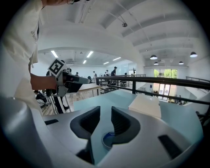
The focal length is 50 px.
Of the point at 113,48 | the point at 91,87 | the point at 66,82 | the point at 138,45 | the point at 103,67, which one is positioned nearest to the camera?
the point at 66,82

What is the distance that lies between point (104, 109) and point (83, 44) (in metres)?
2.141

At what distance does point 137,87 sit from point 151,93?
4092 mm

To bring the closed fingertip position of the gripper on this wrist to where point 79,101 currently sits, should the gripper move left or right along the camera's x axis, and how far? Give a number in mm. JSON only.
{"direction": "left", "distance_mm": 332}

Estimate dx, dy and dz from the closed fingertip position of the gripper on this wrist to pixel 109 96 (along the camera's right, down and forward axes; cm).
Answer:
(6.7, 13.6, 59.7)

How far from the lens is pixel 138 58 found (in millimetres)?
3990

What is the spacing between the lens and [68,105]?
5.115 feet

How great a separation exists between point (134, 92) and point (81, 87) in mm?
1403

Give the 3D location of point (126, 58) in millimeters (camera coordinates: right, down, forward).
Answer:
(1384, -1713, 2988)

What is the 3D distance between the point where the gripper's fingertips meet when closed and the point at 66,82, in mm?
187

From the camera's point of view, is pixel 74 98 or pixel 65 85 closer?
pixel 65 85

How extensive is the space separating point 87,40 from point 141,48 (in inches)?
183.01

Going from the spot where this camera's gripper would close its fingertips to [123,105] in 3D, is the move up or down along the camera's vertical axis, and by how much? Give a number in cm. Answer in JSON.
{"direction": "down", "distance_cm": 17.2}

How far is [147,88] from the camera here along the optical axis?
5.426 meters

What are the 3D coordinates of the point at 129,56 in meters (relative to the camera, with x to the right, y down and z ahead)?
(1.789, -1.980, 3.201)

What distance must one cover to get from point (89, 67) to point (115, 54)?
12.339ft

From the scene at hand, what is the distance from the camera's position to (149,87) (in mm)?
5393

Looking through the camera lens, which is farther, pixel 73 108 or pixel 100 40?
pixel 100 40

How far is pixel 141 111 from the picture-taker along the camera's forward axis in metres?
0.260

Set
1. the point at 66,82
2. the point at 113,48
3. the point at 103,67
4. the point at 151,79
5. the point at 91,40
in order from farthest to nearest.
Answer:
the point at 103,67 > the point at 113,48 > the point at 91,40 > the point at 151,79 > the point at 66,82

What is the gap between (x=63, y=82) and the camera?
0.562ft

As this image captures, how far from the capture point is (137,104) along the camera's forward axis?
0.340m

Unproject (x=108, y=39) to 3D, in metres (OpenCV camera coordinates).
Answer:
(0.127, -2.233, 2.018)

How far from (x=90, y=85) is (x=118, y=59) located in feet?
15.732

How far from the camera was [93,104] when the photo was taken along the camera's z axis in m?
0.510

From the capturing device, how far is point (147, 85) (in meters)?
5.562

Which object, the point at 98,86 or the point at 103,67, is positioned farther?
the point at 103,67
